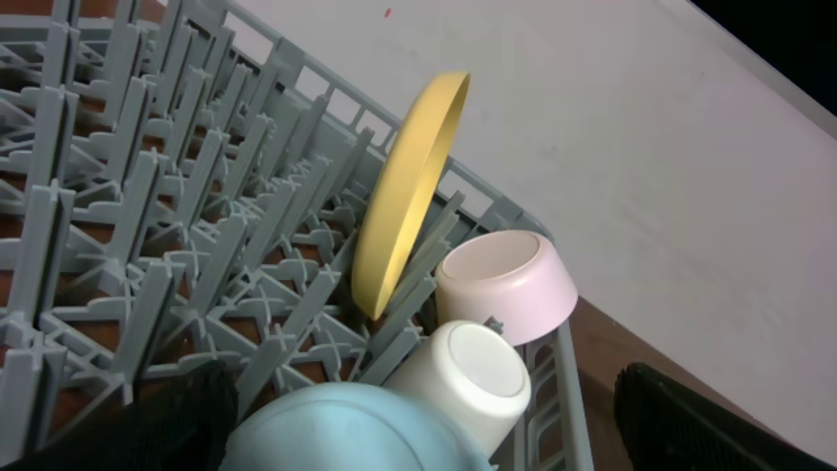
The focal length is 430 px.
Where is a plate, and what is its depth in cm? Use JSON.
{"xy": [407, 190], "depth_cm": 23.3}
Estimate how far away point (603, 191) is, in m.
0.581
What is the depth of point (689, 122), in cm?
52.5
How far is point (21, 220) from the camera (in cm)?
24.0
